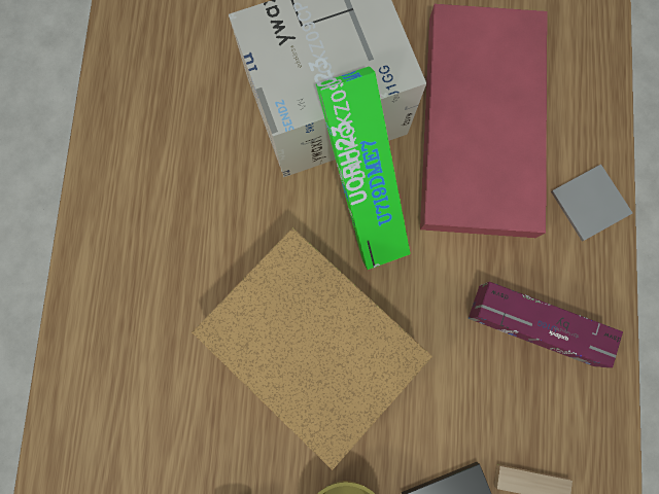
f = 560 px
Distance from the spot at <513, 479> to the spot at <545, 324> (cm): 13.1
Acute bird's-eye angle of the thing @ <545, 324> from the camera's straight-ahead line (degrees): 70
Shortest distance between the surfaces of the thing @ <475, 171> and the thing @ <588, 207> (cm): 1.4
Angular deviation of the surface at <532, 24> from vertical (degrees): 90
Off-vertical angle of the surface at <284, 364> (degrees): 90
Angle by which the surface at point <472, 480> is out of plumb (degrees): 90
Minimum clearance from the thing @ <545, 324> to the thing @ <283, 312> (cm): 5.4
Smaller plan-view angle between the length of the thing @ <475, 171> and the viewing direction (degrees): 3
